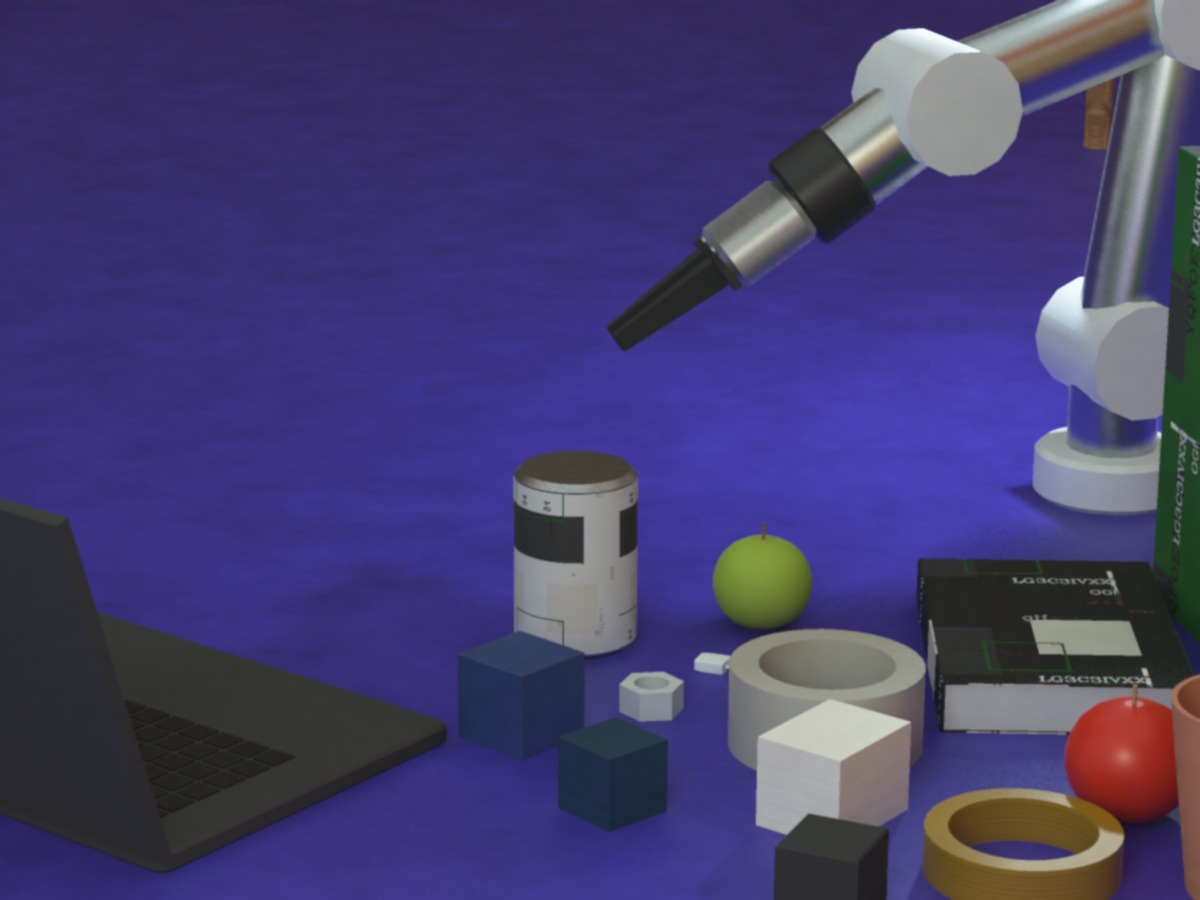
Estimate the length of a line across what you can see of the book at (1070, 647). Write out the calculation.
Actual span ≈ 14.8 cm
Edge pixels: (924, 645), (1183, 649)
Apparent span = √((1183 − 924)² + (649 − 645)²) = 259 px
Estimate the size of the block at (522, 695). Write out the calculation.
Actual span ≈ 6.9 cm
Edge pixels: (458, 695), (583, 695)
Apparent span = 583 − 458 = 125 px
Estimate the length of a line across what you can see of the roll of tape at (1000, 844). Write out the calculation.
Actual span ≈ 9.9 cm
Edge pixels: (923, 844), (1123, 844)
Apparent span = 1123 − 923 = 200 px
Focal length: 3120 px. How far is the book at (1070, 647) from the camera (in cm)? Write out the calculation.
Depth = focal length × actual span ÷ apparent span = 3120 × 14.8 ÷ 259 = 178.3 cm
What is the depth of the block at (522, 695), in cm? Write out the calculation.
Depth = focal length × actual span ÷ apparent span = 3120 × 6.9 ÷ 125 = 172.2 cm
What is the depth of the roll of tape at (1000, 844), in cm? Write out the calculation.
Depth = focal length × actual span ÷ apparent span = 3120 × 9.9 ÷ 200 = 154.4 cm
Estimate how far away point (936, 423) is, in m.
2.32
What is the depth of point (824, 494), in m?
2.16
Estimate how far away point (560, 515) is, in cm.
182.6
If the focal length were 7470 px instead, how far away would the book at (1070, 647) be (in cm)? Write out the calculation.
Depth = focal length × actual span ÷ apparent span = 7470 × 14.8 ÷ 259 = 426.9 cm
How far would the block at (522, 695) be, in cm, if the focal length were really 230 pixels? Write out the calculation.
Depth = focal length × actual span ÷ apparent span = 230 × 6.9 ÷ 125 = 12.7 cm
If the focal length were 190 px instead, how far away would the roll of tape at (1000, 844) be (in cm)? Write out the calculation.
Depth = focal length × actual span ÷ apparent span = 190 × 9.9 ÷ 200 = 9.4 cm
